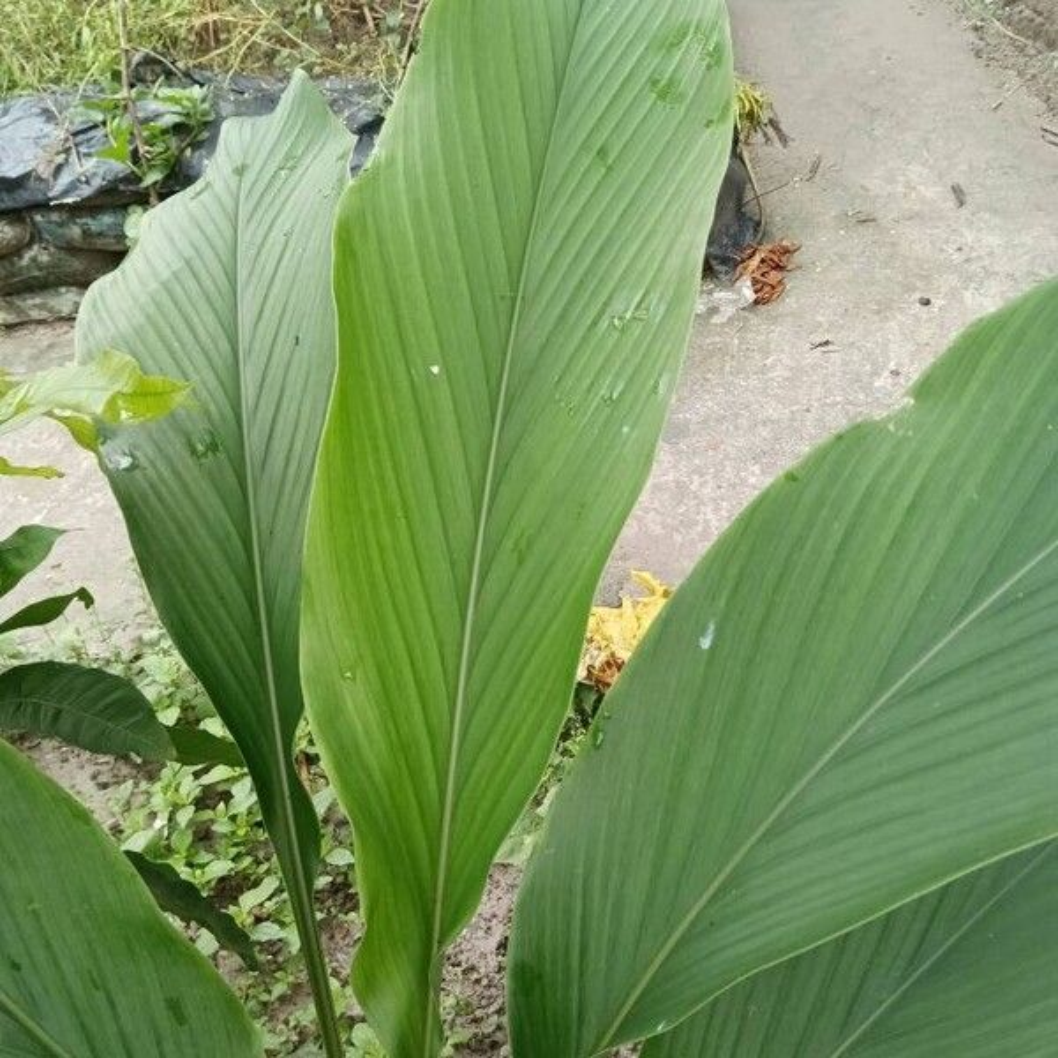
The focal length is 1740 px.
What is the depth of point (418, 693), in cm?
148.4
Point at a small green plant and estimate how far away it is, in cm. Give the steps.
Position in the image: (150, 127)
Endpoints: (106, 134), (212, 117)
Apparent size = sqrt((212 - 106)**2 + (134 - 117)**2) = 107 px
Actual size ~ 18.0 cm
Depth = focal length * actual size / apparent size = 1740 * 18.0 / 107 = 292.7 cm
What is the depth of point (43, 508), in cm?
259.2
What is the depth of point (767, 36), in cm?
351.0
